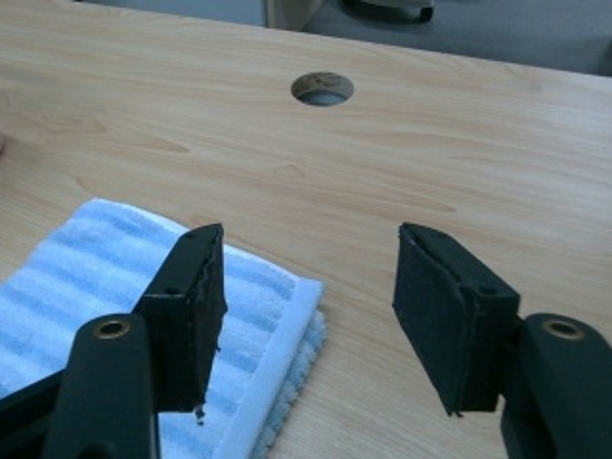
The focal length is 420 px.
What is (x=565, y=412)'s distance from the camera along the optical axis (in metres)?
0.054

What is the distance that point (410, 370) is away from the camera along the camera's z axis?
18.5 centimetres

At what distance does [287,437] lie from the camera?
0.167 m

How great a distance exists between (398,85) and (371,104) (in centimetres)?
3.5

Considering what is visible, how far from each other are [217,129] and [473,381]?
0.852ft

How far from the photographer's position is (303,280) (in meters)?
0.194

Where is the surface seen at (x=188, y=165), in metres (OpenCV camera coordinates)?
(-0.078, -0.043, 0.271)

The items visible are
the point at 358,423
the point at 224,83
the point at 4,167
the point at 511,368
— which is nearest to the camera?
the point at 511,368

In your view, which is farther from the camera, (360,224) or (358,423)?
(360,224)

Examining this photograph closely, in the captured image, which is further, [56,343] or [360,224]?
[360,224]

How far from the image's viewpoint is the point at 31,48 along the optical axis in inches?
14.94

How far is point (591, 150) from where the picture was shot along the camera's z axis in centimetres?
28.1

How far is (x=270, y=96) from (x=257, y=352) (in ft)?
0.712

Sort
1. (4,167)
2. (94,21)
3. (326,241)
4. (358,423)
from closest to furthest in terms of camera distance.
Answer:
(358,423) < (326,241) < (4,167) < (94,21)

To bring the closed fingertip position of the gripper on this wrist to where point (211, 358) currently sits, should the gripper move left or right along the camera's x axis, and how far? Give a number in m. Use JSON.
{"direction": "left", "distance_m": 0.020}

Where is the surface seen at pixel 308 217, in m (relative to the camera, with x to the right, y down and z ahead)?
(0.001, -0.007, 0.243)

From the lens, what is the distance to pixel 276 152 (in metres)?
0.279

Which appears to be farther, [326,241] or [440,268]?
[326,241]

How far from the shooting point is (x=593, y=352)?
2.52 inches

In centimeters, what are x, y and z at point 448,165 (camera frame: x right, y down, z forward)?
(9.0, -4.1, 27.1)

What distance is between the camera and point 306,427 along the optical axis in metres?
0.170

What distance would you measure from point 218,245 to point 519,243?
0.190 meters

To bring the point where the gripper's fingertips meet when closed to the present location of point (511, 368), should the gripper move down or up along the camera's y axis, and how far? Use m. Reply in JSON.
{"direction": "down", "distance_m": 0.017}

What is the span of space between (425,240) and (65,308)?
167mm

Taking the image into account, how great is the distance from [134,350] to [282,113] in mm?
268

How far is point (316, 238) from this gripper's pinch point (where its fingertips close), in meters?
0.120

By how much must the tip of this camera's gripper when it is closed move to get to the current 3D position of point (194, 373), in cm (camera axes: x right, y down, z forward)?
(-2.1, 1.9, -4.0)
